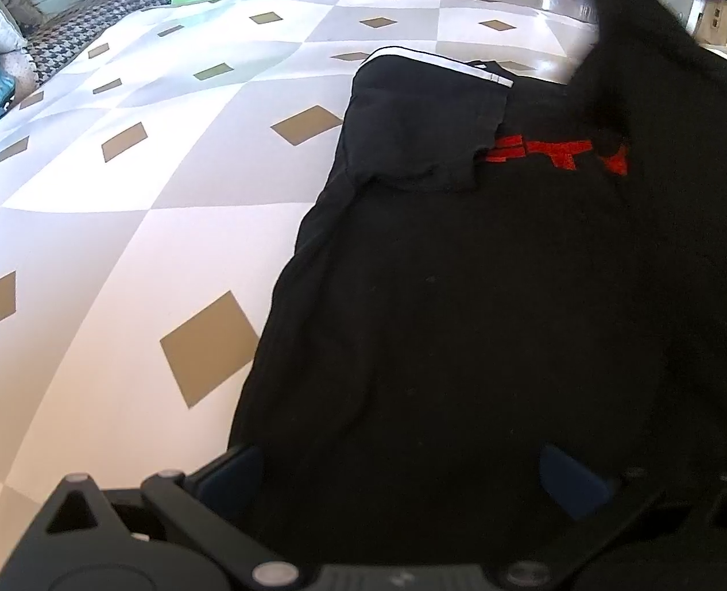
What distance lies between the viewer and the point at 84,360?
17.7cm

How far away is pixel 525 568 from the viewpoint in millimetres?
55

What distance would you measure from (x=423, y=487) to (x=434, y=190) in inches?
5.67

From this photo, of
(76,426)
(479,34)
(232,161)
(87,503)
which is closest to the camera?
(87,503)

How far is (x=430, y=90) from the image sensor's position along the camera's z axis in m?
0.262

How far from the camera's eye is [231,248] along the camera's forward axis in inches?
8.66

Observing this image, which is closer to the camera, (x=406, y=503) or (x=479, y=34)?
(x=406, y=503)

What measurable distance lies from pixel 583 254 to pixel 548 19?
2.039ft

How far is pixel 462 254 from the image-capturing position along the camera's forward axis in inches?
7.34

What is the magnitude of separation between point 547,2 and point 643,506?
104.90 inches

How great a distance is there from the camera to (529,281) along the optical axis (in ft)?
0.573

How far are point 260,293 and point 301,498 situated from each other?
0.103 meters

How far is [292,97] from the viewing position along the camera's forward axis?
0.328 m

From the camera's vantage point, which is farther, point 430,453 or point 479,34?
point 479,34

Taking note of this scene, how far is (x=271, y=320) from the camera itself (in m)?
0.169

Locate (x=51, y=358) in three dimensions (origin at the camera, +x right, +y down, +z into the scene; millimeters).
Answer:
(-161, 26, 175)

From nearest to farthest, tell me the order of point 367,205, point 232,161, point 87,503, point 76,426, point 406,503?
point 87,503, point 406,503, point 76,426, point 367,205, point 232,161

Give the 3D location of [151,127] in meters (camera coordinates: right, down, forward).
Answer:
(-0.188, -0.152, 0.325)

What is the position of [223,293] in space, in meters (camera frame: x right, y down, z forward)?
(-0.068, -0.002, 0.202)

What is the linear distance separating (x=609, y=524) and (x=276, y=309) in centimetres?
14.2

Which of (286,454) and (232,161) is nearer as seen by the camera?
(286,454)

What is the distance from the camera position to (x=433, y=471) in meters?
0.130

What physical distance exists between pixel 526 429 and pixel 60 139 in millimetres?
469
